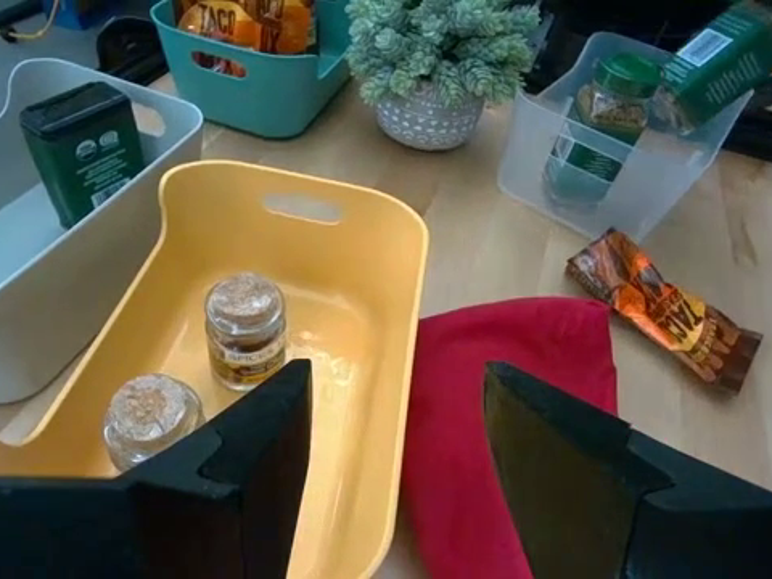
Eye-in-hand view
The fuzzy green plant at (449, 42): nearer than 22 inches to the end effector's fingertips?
Yes.
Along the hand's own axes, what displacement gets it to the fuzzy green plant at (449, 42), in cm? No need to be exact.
7 centimetres right, then 10 centimetres up, then 32 centimetres forward.
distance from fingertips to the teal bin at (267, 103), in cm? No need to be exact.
35 centimetres.
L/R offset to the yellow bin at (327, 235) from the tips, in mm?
15 millimetres left.
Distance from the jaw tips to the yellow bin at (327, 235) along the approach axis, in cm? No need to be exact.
20 centimetres.
